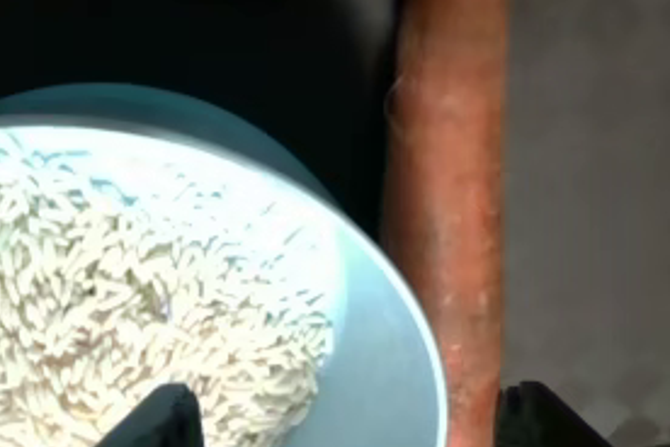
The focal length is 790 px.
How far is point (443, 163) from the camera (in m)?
0.14
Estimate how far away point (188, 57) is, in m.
0.15
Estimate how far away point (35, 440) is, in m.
0.15
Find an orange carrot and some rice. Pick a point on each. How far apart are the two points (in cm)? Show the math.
Orange carrot: pixel (450, 91), depth ≈ 13.9 cm
Rice: pixel (66, 292), depth ≈ 15.2 cm
Difference across the image ≈ 8.2 cm
Depth difference = 15.2 - 13.9 = 1.3 cm
Distance = sqrt(difference across the image^2 + depth difference^2) = sqrt(8.2^2 + 1.3^2) = 8.3 cm
